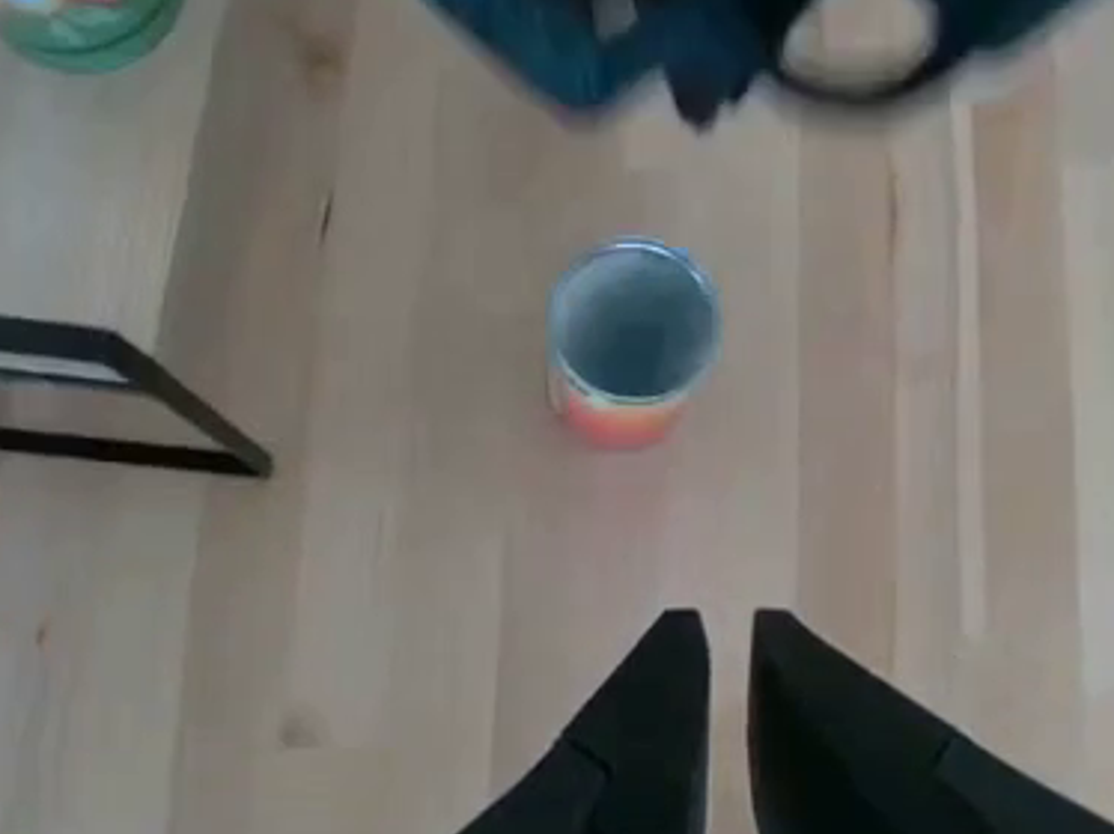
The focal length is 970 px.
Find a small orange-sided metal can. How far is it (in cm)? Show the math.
Pixel: (632, 302)
Endpoints: (549, 344), (719, 344)
Apparent size = 719 − 549 = 170 px
Physical size ≈ 6.7 cm
Depth = focal length × physical size ÷ apparent size = 970 × 6.7 ÷ 170 = 38.2 cm
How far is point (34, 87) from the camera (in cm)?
32.6
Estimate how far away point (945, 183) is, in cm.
51.0
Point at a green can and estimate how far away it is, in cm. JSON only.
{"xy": [84, 16], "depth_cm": 30.8}
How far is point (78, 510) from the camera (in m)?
0.446
